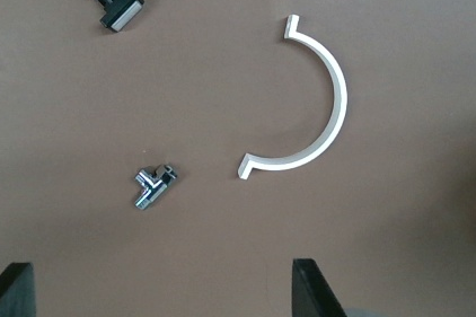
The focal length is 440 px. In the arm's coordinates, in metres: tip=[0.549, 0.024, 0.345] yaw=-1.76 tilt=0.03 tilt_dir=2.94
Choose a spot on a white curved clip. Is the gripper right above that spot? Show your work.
White curved clip: at (341, 102)
Going straight down, the gripper lands at: (184, 122)
Offset right in the image ≈ 0.178 m
Offset up in the image ≈ 0.023 m
Image right, in the arm's axes = (cos(yaw), sin(yaw)) = (cos(-1.76), sin(-1.76)) = (-0.188, -0.982)
Image up, in the arm's axes = (-sin(yaw), cos(yaw)) = (0.982, -0.188)
Move = offset right · image right + offset up · image up = 0.178 · (-0.188, -0.982) + 0.023 · (0.982, -0.188) = (-0.011, -0.179) m
New position = tip + move = (0.549, 0.024) + (-0.011, -0.179) = (0.538, -0.155) m
Length of the move = √((-0.011)² + (-0.179)²) = 0.179 m
Lined up (within 0.02 m)? 0.179 ≥ 0.02, so no
